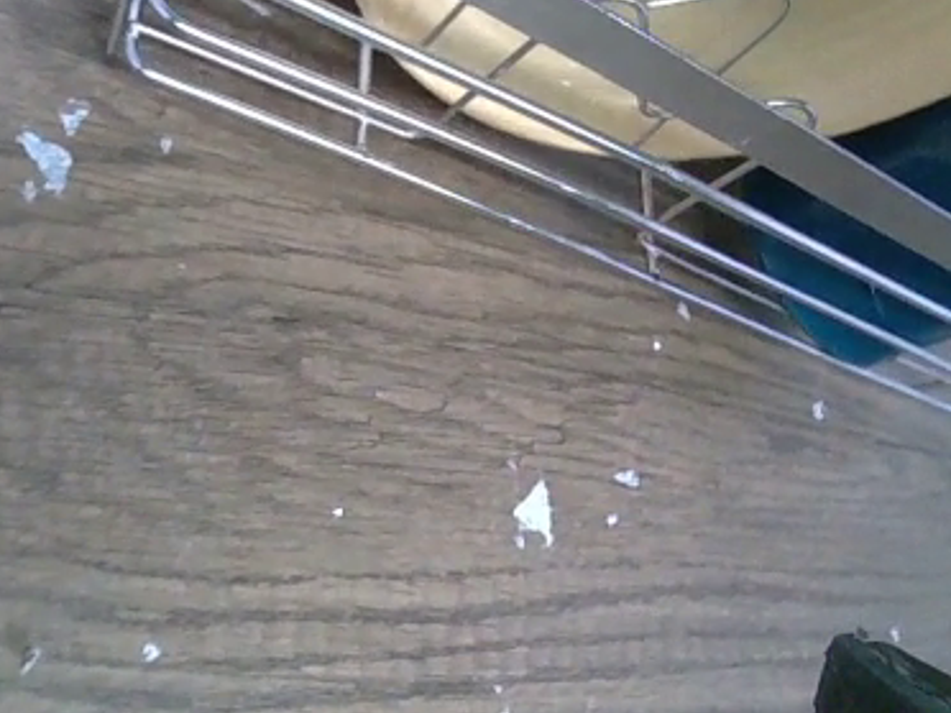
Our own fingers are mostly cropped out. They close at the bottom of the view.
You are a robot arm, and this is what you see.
Do you know how far the fingertips are from the rack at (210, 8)? [metres] Format: JSON
=> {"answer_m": 0.228}
